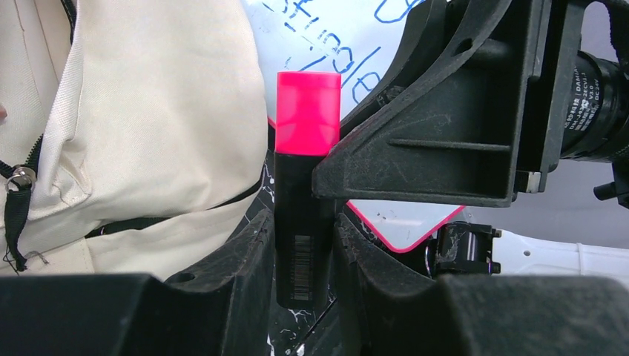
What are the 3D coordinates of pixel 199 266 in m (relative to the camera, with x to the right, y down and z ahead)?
(-0.029, 0.023, 0.085)

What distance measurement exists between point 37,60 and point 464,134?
10.59 inches

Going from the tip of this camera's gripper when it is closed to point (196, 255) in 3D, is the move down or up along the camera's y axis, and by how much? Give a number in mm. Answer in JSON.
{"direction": "down", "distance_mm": 45}

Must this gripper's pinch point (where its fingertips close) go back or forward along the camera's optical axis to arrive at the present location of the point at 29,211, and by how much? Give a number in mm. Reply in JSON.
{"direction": "forward", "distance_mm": 30}

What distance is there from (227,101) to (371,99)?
0.518 ft

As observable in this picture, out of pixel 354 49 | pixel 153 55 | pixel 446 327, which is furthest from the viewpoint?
pixel 354 49

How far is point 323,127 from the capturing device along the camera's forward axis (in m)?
0.12

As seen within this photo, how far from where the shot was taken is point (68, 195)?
0.20 meters

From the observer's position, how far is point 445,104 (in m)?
0.13

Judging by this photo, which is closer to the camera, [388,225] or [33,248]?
[33,248]

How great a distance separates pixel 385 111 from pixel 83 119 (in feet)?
0.71

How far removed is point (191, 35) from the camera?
0.889ft

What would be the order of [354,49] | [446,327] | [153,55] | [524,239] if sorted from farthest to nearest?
[524,239], [354,49], [153,55], [446,327]

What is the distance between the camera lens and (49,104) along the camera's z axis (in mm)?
211

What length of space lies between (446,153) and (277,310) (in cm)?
29.3

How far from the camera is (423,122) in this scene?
12.9 cm

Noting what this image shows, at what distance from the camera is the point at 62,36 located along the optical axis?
22.9cm

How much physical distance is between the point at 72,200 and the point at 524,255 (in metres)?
0.46

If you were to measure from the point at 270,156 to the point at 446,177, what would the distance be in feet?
0.93

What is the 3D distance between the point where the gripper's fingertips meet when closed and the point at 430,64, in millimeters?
101

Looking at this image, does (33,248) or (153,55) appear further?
(153,55)

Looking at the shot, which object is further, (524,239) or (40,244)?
(524,239)

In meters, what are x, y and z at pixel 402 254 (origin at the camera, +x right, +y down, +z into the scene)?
(0.135, 0.105, 0.461)

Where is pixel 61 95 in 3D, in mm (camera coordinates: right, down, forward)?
(-139, -48, 178)

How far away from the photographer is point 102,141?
23.0cm

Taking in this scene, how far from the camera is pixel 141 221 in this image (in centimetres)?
24.3

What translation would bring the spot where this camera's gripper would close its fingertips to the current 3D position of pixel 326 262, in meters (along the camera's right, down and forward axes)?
(0.010, 0.018, -0.009)
